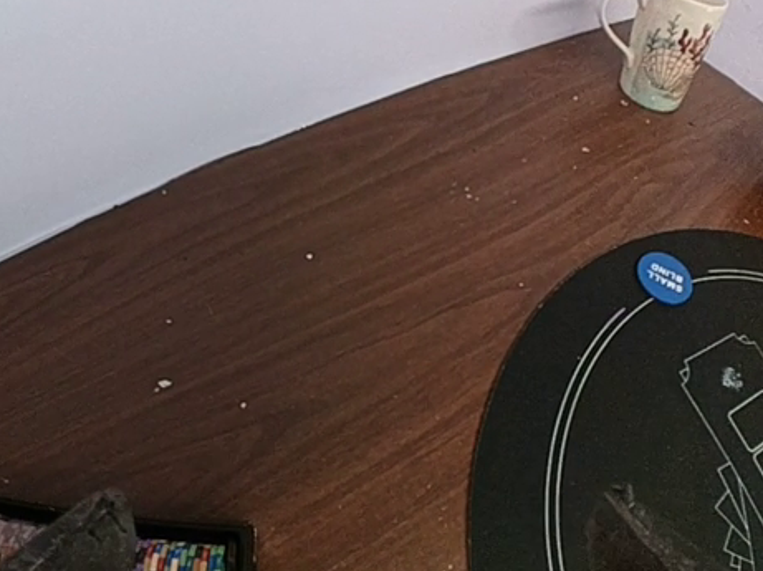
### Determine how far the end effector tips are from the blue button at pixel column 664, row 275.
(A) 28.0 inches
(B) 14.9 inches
B

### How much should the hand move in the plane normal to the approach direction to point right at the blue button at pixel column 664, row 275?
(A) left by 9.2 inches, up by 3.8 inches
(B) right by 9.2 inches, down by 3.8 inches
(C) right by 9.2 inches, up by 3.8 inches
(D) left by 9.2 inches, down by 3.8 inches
B

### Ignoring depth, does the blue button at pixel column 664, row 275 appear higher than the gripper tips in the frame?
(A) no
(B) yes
B

